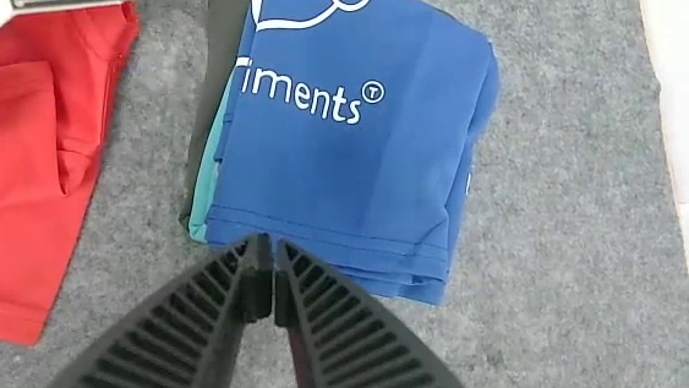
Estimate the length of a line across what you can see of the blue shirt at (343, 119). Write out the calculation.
Real size ≈ 14.0 cm
Opposite edges: (226, 85), (471, 157)
Apparent size = √((471 - 226)² + (157 - 85)²) = 255 px
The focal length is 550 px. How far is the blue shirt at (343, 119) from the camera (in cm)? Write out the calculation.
Depth = focal length · real size / apparent size = 550 · 14.0 / 255 = 30.2 cm
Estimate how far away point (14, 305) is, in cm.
26.6
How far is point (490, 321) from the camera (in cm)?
36.9
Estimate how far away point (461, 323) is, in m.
0.360
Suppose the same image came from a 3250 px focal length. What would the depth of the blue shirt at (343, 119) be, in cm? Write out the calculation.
Depth = focal length · real size / apparent size = 3250 · 14.0 / 255 = 178.4 cm
